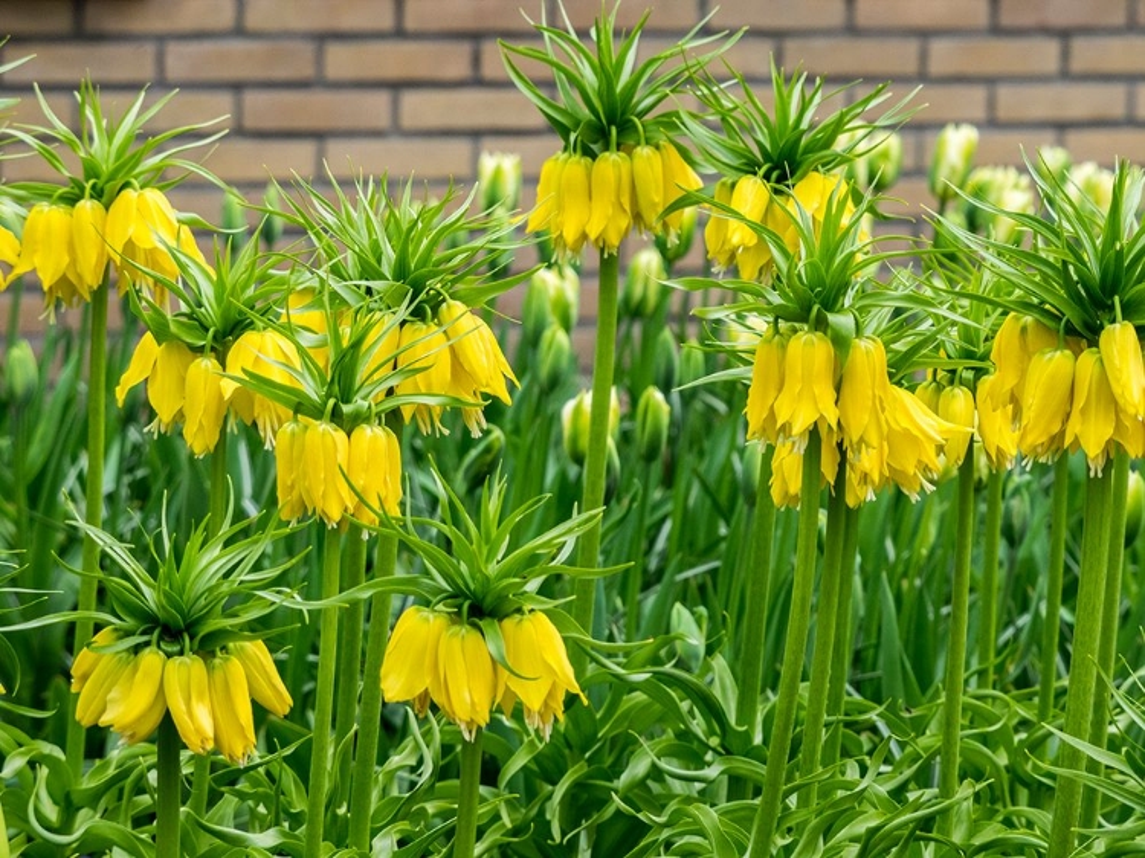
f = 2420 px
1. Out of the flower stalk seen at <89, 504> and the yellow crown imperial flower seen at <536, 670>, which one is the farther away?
the flower stalk
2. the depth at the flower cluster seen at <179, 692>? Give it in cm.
approx. 132.4 cm
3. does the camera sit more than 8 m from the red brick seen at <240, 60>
no
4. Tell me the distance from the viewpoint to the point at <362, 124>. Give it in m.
approx. 3.496 m
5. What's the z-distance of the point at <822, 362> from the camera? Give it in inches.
approx. 53.7 in
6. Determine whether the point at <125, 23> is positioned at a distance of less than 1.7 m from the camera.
no
